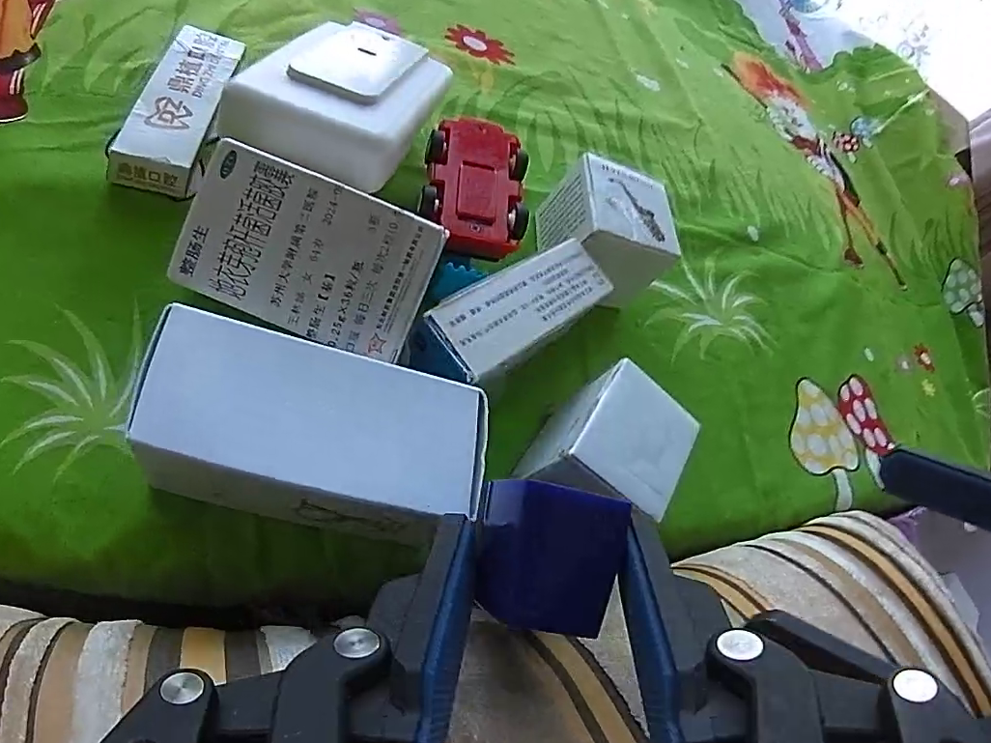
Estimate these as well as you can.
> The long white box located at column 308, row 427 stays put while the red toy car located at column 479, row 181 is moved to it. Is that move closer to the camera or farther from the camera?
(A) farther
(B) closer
(B) closer
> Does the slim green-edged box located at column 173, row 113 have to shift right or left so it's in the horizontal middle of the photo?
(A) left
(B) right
(B) right
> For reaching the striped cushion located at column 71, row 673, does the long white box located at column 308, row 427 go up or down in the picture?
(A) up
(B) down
(B) down
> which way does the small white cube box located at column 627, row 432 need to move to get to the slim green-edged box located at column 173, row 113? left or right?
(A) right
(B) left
(B) left
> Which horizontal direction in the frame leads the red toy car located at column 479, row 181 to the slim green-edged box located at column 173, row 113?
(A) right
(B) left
(B) left
